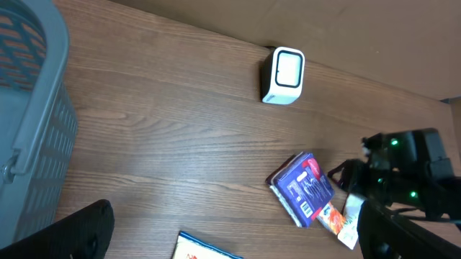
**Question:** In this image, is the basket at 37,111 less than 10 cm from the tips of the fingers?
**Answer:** no

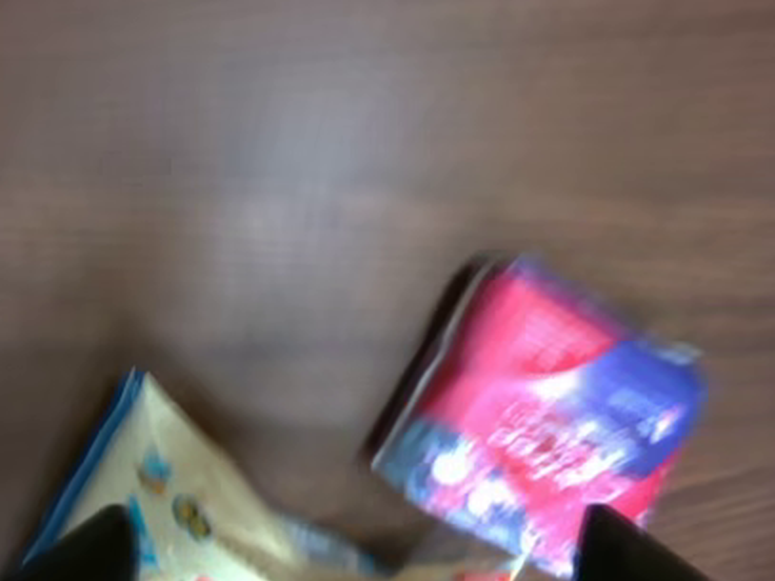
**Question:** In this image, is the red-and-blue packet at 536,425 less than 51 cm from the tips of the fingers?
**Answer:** yes

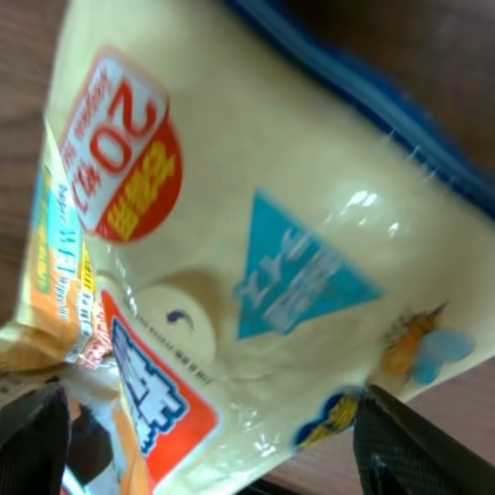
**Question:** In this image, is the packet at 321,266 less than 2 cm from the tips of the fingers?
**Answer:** no

